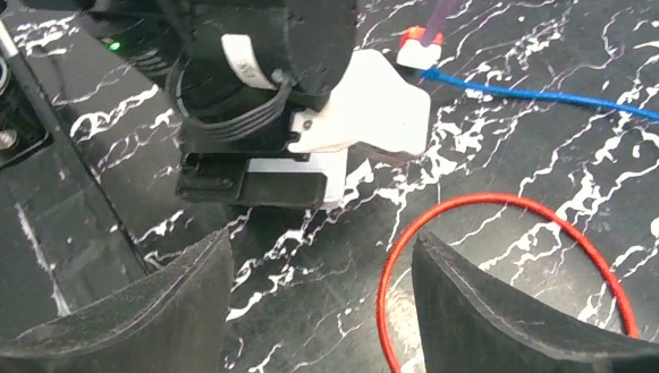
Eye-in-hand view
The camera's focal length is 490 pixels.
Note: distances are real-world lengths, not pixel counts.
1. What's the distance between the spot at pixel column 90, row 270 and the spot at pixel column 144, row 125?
Looks like 13.7 cm.
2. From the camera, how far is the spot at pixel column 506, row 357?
It's roughly 7.1 cm from the lens.
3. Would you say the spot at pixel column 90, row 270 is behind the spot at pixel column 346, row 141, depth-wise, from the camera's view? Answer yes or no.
Yes.
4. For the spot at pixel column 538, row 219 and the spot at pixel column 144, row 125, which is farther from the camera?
The spot at pixel column 144, row 125 is deeper.
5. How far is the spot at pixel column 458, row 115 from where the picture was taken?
43.5 cm or so.
